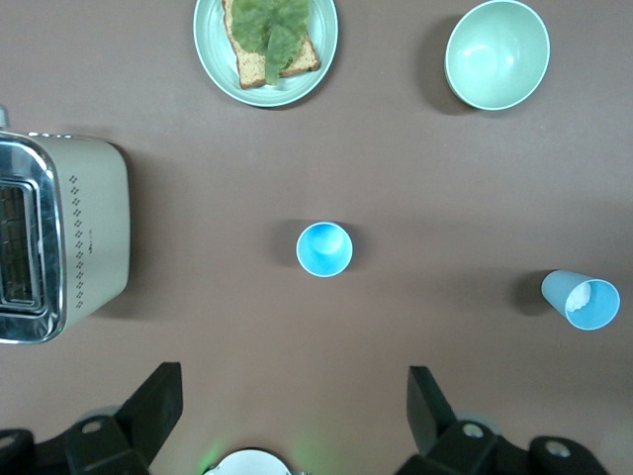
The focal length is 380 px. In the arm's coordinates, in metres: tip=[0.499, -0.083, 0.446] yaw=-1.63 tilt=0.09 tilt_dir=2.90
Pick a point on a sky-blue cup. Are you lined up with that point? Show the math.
Sky-blue cup: pixel (323, 244)
Going straight down, the gripper lands at: (317, 231)
Error right in the picture ≈ 0.009 m
Error up in the picture ≈ -0.021 m
Picture right, in the arm's axes = (cos(yaw), sin(yaw)) = (cos(-1.63), sin(-1.63)) = (-0.059, -0.998)
Picture up, in the arm's axes = (-sin(yaw), cos(yaw)) = (0.998, -0.059)
Move = error right × picture right + error up × picture up = 0.009 × (-0.059, -0.998) + (-0.021) × (0.998, -0.059) = (-0.021, -0.008) m
Target = tip + move = (0.499, -0.083) + (-0.021, -0.008) = (0.478, -0.091) m
Distance to move = √((-0.021)² + (-0.008)²) = 0.022 m
Lined up (within 0.02 m)? 0.022 ≥ 0.02, so no
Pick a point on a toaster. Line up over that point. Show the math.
Toaster: pixel (64, 195)
Going straight down, the gripper lands at: (317, 231)
Error right in the picture ≈ -0.287 m
Error up in the picture ≈ 0.072 m
Picture right, in the arm's axes = (cos(yaw), sin(yaw)) = (cos(-1.63), sin(-1.63)) = (-0.059, -0.998)
Picture up, in the arm's axes = (-sin(yaw), cos(yaw)) = (0.998, -0.059)
Move = error right × picture right + error up × picture up = -0.287 × (-0.059, -0.998) + 0.072 × (0.998, -0.059) = (0.089, 0.282) m
Target = tip + move = (0.499, -0.083) + (0.089, 0.282) = (0.588, 0.199) m
Distance to move = √(0.089² + 0.282²) = 0.296 m
Lined up before moving (within 0.02 m)? 0.296 ≥ 0.02, so no
